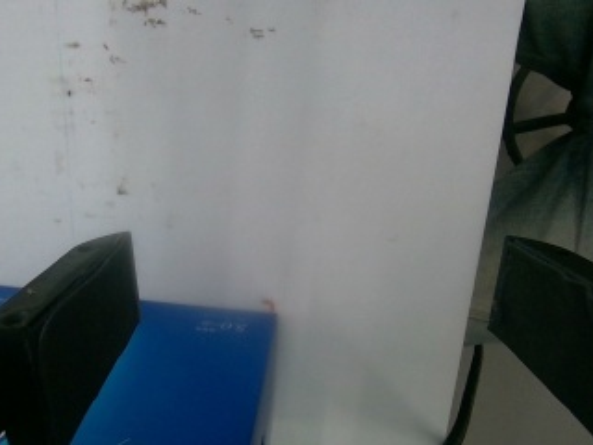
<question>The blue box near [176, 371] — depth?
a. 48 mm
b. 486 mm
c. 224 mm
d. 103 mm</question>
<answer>c. 224 mm</answer>
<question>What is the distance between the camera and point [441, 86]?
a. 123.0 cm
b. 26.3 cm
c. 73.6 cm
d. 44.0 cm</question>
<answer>b. 26.3 cm</answer>
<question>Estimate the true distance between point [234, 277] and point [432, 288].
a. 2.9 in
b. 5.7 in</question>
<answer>b. 5.7 in</answer>
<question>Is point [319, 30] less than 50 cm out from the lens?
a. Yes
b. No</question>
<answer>a. Yes</answer>
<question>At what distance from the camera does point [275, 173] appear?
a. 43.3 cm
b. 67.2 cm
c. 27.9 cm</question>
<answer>c. 27.9 cm</answer>
